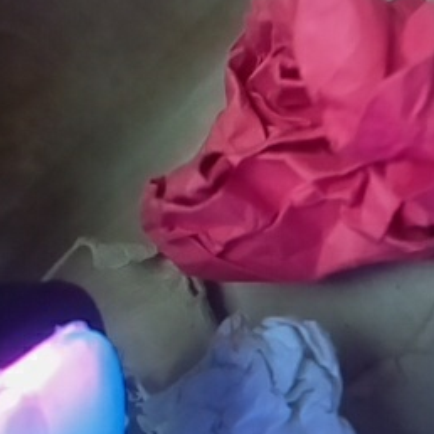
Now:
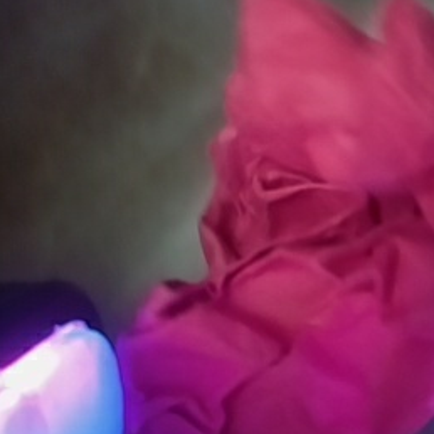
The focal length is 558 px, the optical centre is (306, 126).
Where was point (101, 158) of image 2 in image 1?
[147, 27]
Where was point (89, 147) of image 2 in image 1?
[138, 17]
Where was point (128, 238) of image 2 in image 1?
[168, 90]
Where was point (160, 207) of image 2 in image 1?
[192, 67]
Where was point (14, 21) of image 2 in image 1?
out of view
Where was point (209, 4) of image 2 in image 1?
out of view
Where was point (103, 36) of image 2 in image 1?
out of view
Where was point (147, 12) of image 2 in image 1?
out of view
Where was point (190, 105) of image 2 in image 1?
out of view
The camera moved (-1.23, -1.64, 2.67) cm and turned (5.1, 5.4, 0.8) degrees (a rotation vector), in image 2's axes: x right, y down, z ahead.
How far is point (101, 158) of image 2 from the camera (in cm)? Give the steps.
In image 1: (147, 27)
Lens distortion: small
Without the rotation = (147, 27) rotated by (-5.1, -5.4, -0.8) degrees = (90, 78)
Shift in y = 78 - 158 = -80 px
Pixels from centre = 78 - 126 = -48 px
Depth = (focal length * move down - pixels from centre * move ahead) / shift = (558 * (-1.64) - (-48) * 2.67) / (-80) = (-915.12 - (-128.16)) / (-80) = -786.96 / (-80) = 9.8 cm
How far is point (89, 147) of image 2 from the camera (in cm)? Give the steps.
In image 1: (138, 17)
Lens distortion: small
Without the rotation = (138, 17) rotated by (-5.1, -5.4, -0.8) degrees = (80, 68)
Shift in y = 68 - 147 = -79 px
Pixels from centre = 68 - 126 = -58 px
Depth = (focal length * move down - pixels from centre * move ahead) / shift = (558 * (-1.64) - (-58) * 2.67) / (-79) = (-915.12 - (-154.86)) / (-79) = -760.26 / (-79) = 9.6 cm
